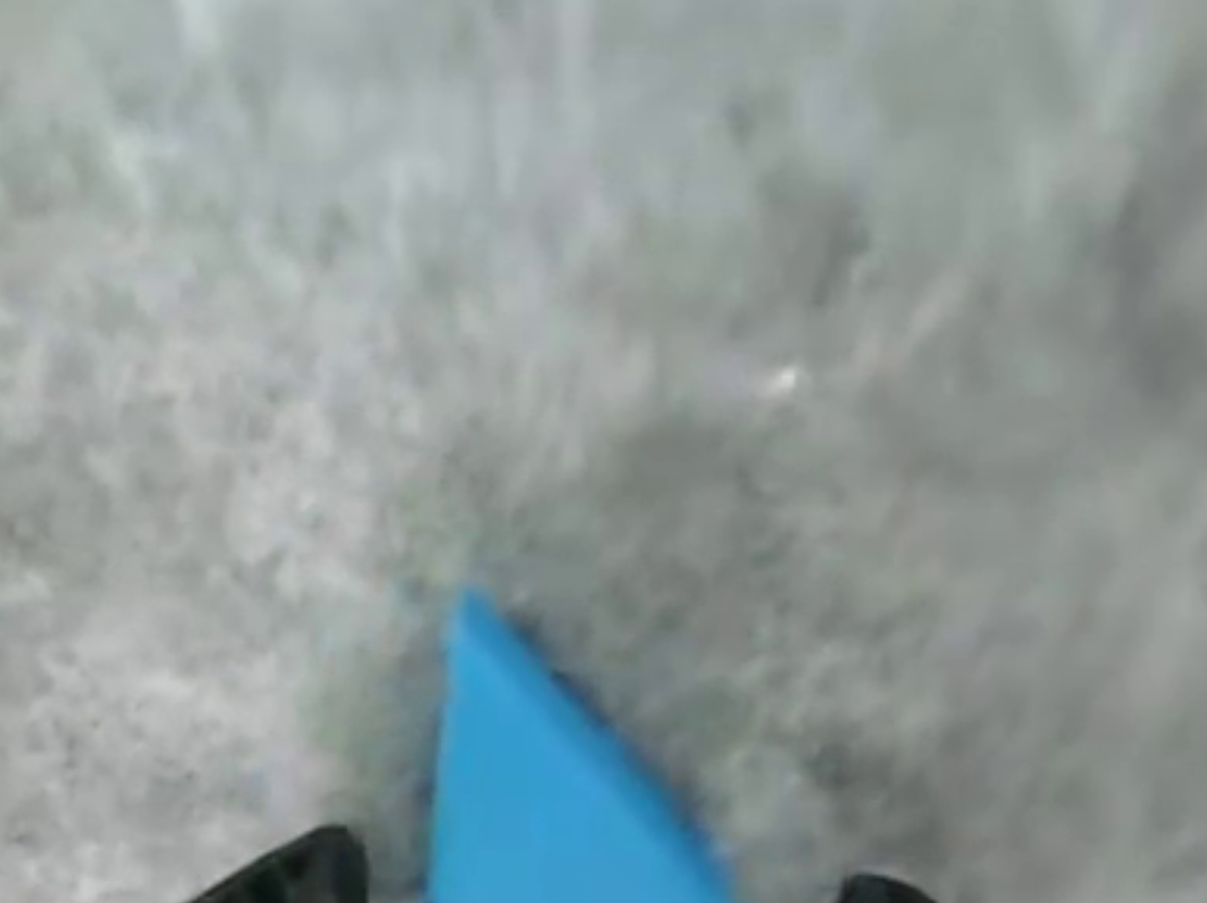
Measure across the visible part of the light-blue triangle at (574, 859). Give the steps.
Real size: about 2.5 cm
Opposite edges: (431, 846), (730, 875)
Size in the image = sqrt((730 - 431)^2 + (875 - 846)^2) = 300 px
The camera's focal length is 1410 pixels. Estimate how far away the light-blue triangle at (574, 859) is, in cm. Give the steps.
Depth = focal length * real size / size in the image = 1410 * 2.5 / 300 = 11.8 cm
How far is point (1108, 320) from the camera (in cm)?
9.4
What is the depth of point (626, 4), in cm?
8.7
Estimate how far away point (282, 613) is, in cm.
10.8
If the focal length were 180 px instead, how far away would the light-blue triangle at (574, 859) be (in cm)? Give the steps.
Depth = focal length * real size / size in the image = 180 * 2.5 / 300 = 1.5 cm
